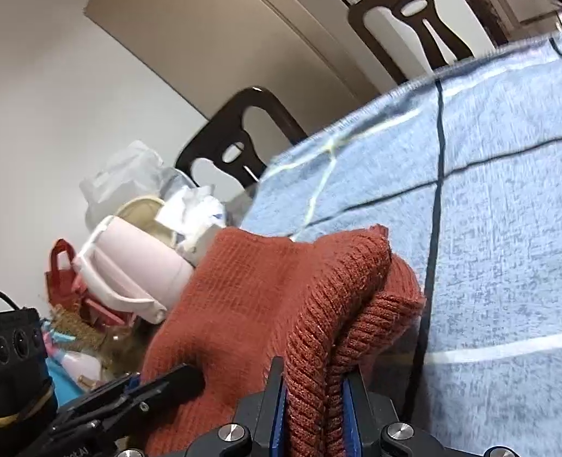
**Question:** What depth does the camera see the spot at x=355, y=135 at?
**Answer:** 0.428 m

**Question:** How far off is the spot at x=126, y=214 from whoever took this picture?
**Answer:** 0.748 m

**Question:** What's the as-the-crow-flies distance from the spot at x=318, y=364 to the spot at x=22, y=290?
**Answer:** 0.937 m

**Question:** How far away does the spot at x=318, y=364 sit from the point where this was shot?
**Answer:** 0.094 m

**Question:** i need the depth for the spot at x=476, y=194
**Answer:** 0.207 m

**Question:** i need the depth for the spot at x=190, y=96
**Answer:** 1.245 m

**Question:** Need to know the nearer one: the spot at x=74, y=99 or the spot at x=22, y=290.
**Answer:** the spot at x=22, y=290

